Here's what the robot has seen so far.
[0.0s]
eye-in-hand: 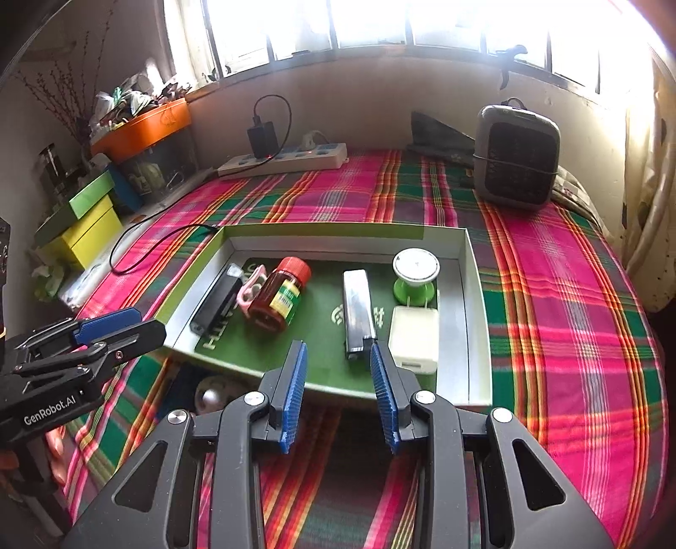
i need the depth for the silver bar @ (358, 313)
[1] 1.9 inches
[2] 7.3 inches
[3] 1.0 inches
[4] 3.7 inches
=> 2
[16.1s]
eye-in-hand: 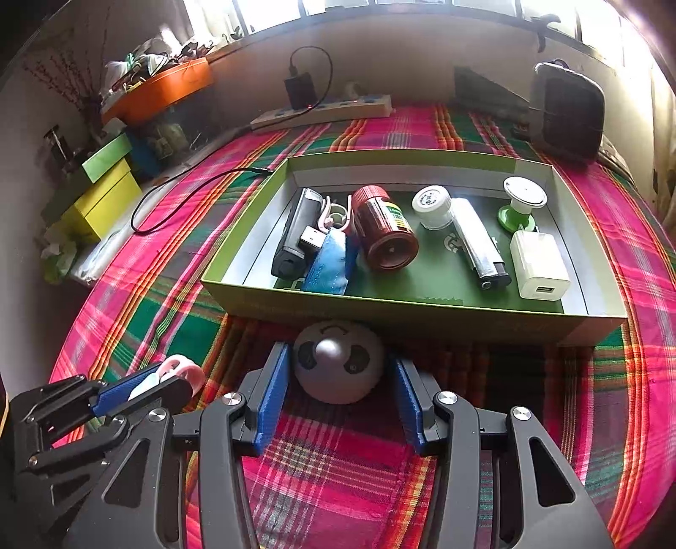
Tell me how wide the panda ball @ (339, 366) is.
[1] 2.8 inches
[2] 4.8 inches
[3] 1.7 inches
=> 3
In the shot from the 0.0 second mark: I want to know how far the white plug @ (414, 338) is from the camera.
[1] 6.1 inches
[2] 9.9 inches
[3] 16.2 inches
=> 1
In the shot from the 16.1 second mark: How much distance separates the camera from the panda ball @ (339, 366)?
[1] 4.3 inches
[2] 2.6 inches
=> 1
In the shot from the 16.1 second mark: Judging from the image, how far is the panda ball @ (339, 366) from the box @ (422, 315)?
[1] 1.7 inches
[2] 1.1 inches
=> 1
